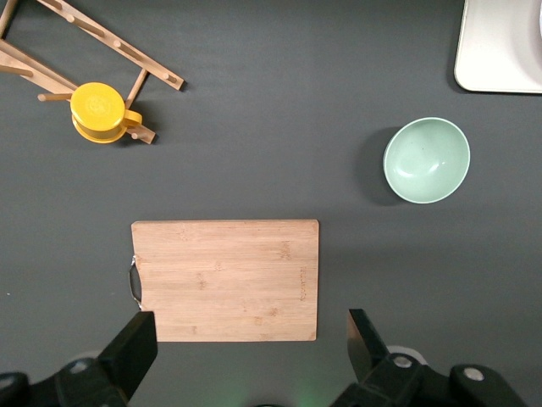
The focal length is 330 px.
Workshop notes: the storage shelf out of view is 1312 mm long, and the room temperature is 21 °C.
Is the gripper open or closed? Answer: It is open.
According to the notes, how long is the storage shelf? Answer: The storage shelf is 1312 mm long.
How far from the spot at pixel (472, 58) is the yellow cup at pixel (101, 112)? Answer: 0.572 meters
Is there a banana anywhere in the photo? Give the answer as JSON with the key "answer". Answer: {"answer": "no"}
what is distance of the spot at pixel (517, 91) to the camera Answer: 0.535 meters
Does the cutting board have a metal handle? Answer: Yes, the cutting board has a metal handle.
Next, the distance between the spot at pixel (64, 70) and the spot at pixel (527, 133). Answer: 0.781 meters
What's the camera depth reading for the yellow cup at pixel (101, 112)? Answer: 0.445 meters
